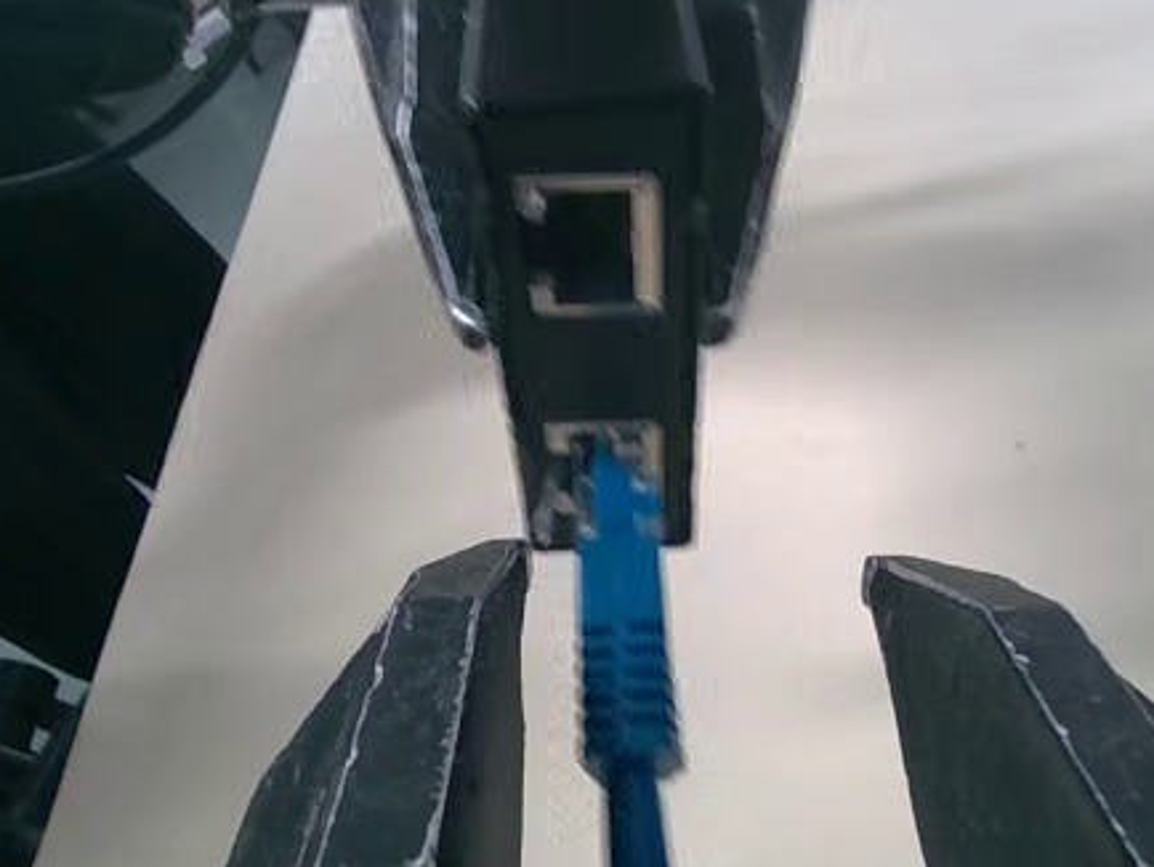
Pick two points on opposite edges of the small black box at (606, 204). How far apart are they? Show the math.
Real size ≈ 1.7 cm
Opposite edges: (487, 204), (703, 204)
Size in the image = 703 − 487 = 216 px
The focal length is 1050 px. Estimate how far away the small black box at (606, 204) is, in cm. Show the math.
Distance = focal length × real size ÷ size in the image = 1050 × 1.7 ÷ 216 = 8.3 cm
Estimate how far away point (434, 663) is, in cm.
7.2
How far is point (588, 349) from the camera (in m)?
0.093
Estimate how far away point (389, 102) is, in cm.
9.2
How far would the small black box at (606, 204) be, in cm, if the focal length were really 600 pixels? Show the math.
Distance = focal length × real size ÷ size in the image = 600 × 1.7 ÷ 216 = 4.7 cm
